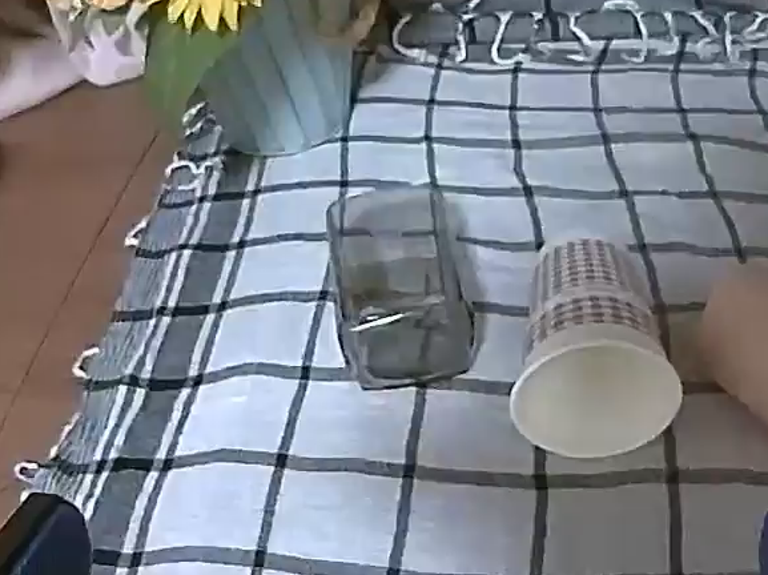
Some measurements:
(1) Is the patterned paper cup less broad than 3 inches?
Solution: yes
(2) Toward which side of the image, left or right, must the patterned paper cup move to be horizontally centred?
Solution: left
